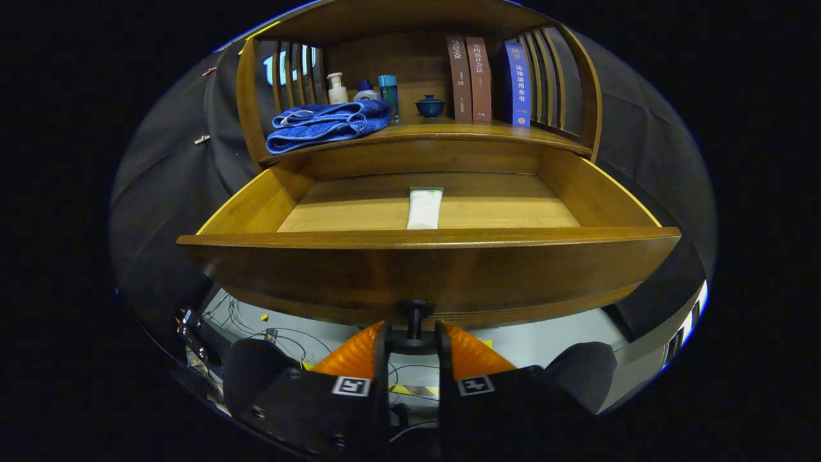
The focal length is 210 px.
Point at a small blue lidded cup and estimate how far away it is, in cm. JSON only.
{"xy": [430, 106], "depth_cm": 37.5}
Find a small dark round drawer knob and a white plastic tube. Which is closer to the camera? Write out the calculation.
Small dark round drawer knob: pixel (414, 312), depth ≈ 12.5 cm
White plastic tube: pixel (424, 207), depth ≈ 28.5 cm
Depths: 12.5 < 28.5
Closer to the camera: small dark round drawer knob
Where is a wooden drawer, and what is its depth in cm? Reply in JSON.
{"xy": [423, 269], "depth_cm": 11.0}
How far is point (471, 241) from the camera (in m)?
0.099
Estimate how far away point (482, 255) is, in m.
0.101
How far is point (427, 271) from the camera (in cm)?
11.1
